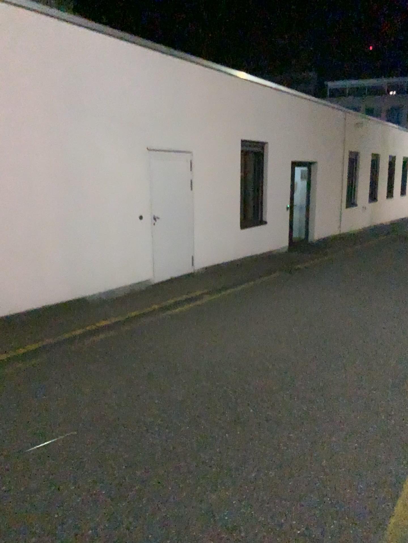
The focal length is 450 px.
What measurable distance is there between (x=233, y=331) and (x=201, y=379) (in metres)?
1.27

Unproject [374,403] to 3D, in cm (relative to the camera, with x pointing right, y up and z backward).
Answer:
(123, -99, -326)

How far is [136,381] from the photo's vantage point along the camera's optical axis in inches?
144

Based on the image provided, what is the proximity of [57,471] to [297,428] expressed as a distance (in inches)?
57.9

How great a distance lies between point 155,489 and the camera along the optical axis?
233 centimetres

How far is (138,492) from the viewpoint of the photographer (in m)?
2.31

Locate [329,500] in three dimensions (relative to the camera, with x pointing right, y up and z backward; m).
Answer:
(0.62, -1.16, -2.24)

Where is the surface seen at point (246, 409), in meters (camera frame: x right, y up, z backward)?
(0.30, -1.01, -3.17)

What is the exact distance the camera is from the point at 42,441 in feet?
9.20

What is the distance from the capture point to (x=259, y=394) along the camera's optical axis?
3404 mm

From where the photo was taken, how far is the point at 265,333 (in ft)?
15.8

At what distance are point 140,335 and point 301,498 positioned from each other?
9.23 ft

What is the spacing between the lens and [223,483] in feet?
7.79

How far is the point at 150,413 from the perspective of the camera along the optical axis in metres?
3.13

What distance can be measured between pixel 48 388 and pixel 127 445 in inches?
44.0

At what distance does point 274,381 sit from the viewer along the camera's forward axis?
3.63 meters
